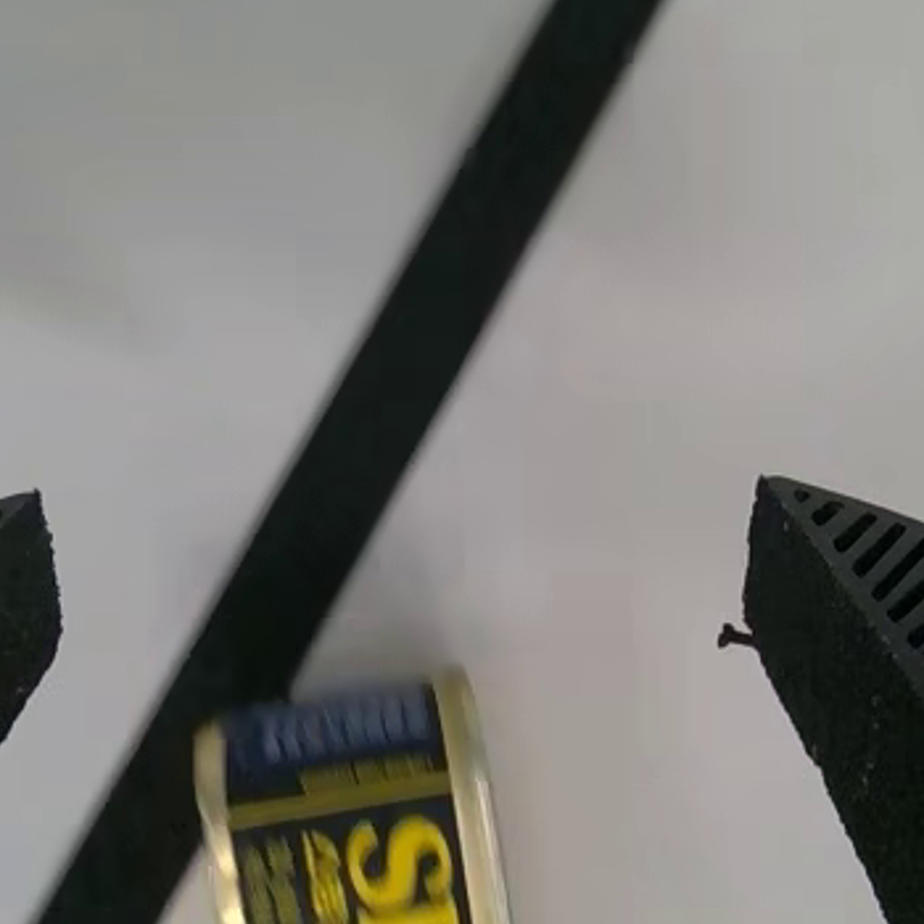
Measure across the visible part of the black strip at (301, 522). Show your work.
Actual size: about 2.2 cm
Edge pixels: (270, 505), (358, 554)
Apparent size = sqrt((358 - 270)^2 + (554 - 505)^2) = 101 px
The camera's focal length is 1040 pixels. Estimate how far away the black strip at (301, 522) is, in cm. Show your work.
Distance from the camera = focal length * actual size / apparent size = 1040 * 2.2 / 101 = 22.7 cm
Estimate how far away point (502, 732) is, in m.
0.232
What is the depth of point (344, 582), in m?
0.230
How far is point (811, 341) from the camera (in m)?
0.249
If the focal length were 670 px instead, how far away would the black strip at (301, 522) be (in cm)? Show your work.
Distance from the camera = focal length * actual size / apparent size = 670 * 2.2 / 101 = 14.6 cm
